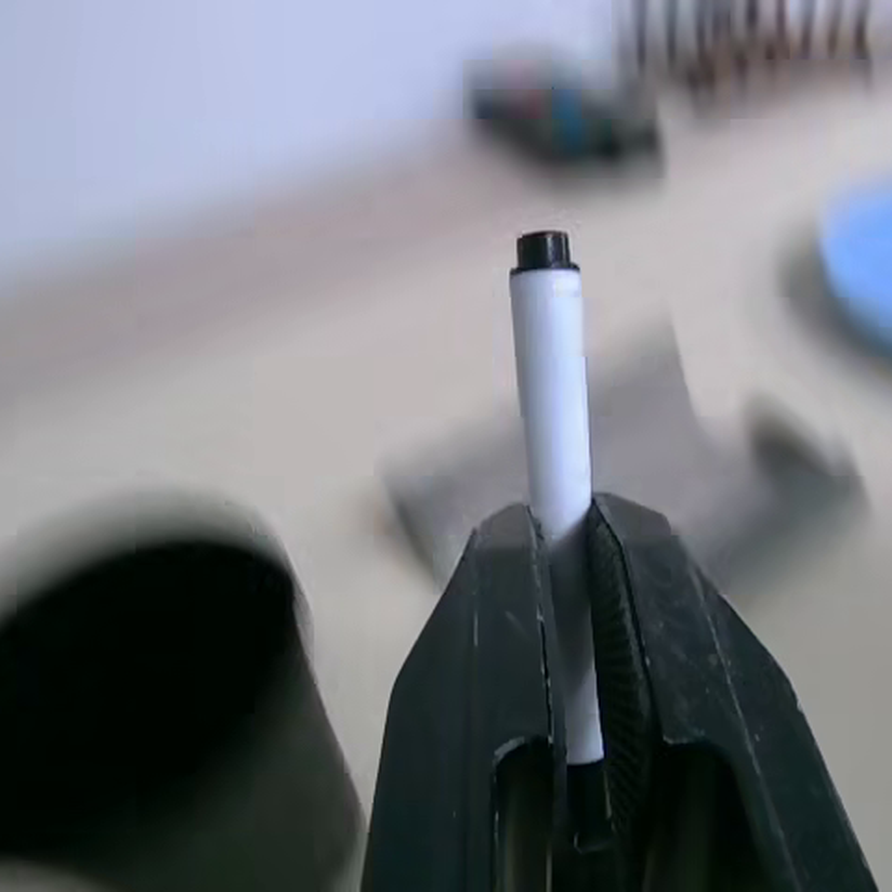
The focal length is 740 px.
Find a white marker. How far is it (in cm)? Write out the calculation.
Location: (550, 389)
Endpoints: (542, 232), (572, 765)
Size in pixels = √((572 − 542)² + (765 − 232)²) = 534 px
Actual size ≈ 6.7 cm
Depth = focal length × actual size / size in pixels = 740 × 6.7 / 534 = 9.3 cm
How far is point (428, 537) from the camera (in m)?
0.306
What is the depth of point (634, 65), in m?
0.708
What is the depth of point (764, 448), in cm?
32.7
